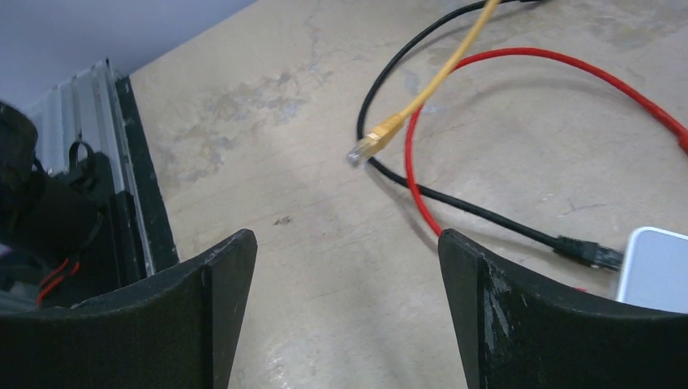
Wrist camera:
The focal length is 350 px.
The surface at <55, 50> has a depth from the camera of 45.7 cm.
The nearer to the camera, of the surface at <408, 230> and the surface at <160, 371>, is the surface at <160, 371>.
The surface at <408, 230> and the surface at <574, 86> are 18.3 cm apart.
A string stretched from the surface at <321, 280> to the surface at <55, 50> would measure 49.0 cm.
